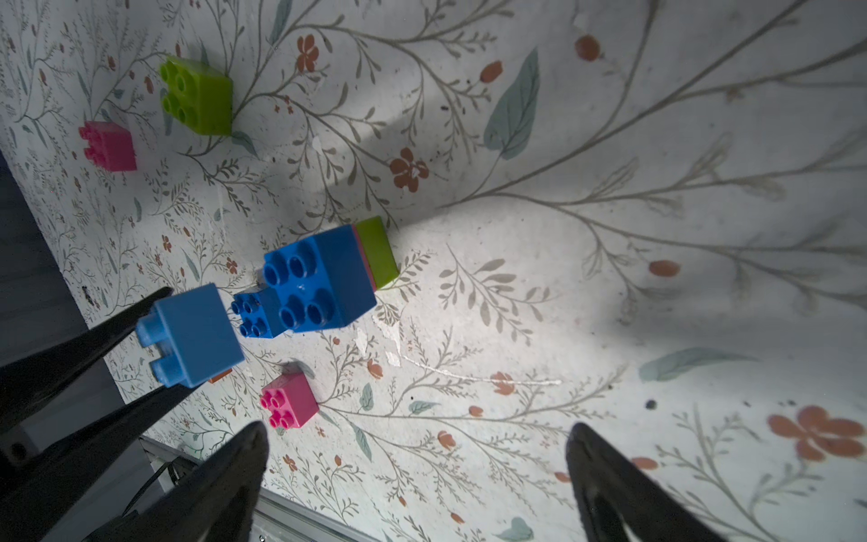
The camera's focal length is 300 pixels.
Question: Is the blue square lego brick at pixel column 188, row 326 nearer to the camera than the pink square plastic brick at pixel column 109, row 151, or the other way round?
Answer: the blue square lego brick

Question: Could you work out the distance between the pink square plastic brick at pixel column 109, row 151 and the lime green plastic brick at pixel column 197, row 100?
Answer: 15.7 cm

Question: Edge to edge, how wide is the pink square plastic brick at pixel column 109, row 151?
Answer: 4.1 cm

